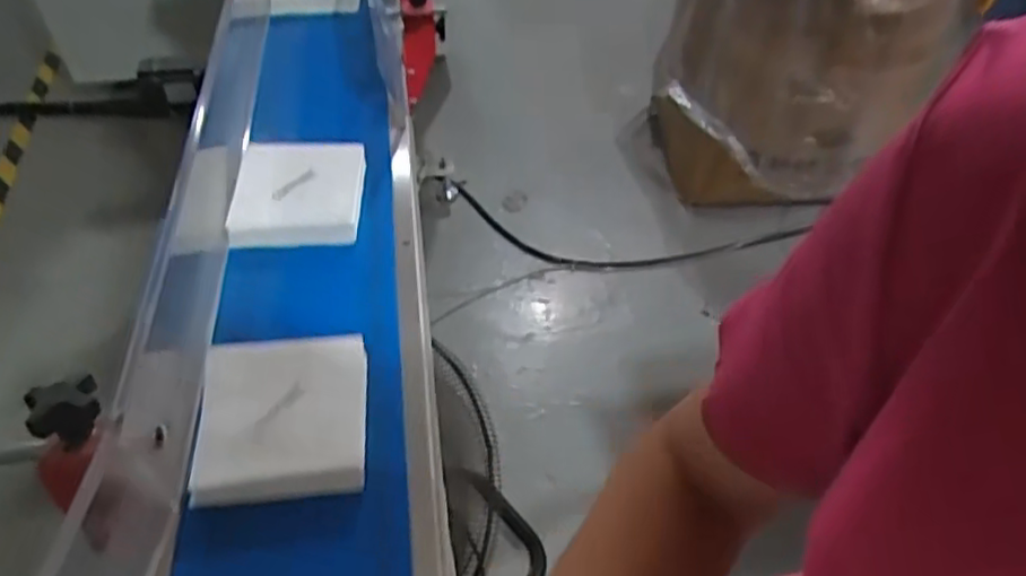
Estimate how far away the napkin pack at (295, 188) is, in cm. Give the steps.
Opposite edges: (232, 196), (362, 196)
True size: about 12.5 cm
Size in pixels = 362 - 232 = 130 px
Focal length: about 740 px
Distance = focal length * true size / size in pixels = 740 * 12.5 / 130 = 71.2 cm
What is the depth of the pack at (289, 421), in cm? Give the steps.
Opposite edges: (199, 423), (366, 423)
True size: about 12.1 cm
Size in pixels = 366 - 199 = 167 px
Distance = focal length * true size / size in pixels = 740 * 12.1 / 167 = 53.6 cm
